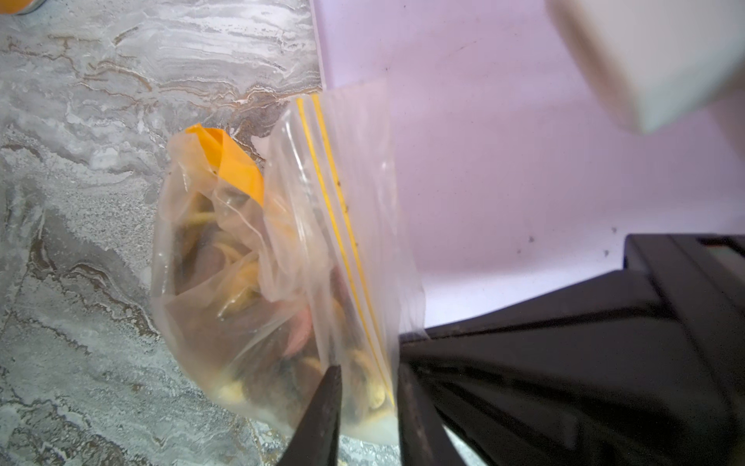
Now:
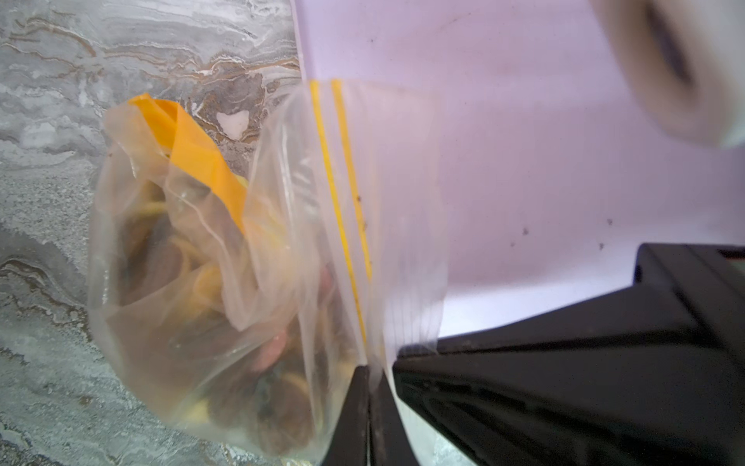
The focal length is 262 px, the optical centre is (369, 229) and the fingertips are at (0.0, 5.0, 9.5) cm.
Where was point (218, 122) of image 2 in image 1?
[252, 143]
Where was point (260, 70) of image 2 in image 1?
[288, 98]
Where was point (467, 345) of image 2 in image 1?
[456, 330]
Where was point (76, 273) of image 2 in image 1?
[131, 276]
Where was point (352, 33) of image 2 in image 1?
[369, 62]
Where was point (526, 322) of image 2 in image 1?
[512, 308]
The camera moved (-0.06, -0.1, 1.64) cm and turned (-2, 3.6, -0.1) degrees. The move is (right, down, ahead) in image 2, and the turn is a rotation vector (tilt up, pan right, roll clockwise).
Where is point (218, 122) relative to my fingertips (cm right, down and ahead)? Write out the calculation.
Match in image 1: (252, 143)
Lens distortion: small
Without the rotation = (252, 143) rotated by (2, -3.6, 0.1) degrees = (230, 130)
Shift in x = 230 - 218 = 12 px
Pixels from centre = 230 - 369 = -139 px
Depth = (focal length * move right - pixels from centre * move ahead) / shift = (262 * (-0.06) - (-139) * 1.64) / 12 = (-15.72 - (-227.96)) / 12 = 212.24 / 12 = 17.7 cm
Right of the camera ≈ -10.2 cm
Down from the camera ≈ -6.8 cm
From the fingertips = (right, down, depth) - fingertips = (-10.2, -6.8, 17.7) - (0.0, 5.0, 9.5) = (-10.2, -11.8, 8.2) cm
Is that point where the fingertips would close? no
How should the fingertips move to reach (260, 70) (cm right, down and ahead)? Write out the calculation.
Match in image 1: (288, 98)
Lens distortion: small
Without the rotation = (288, 98) rotated by (2, -3.6, 0.1) degrees = (268, 83)
Shift in y = 83 - 70 = 13 px
Pixels from centre = 83 - 229 = -146 px
Depth = (focal length * move down - pixels from centre * move ahead) / shift = (262 * (-0.1) - (-146) * 1.64) / 13 = (-26.2 - (-239.44)) / 13 = 213.24 / 13 = 16.4 cm
Right of the camera ≈ -6.9 cm
Down from the camera ≈ -9.4 cm
From the fingertips = (right, down, depth) - fingertips = (-6.9, -9.4, 16.4) - (0.0, 5.0, 9.5) = (-6.9, -14.4, 6.9) cm
Is that point where the fingertips would close? no
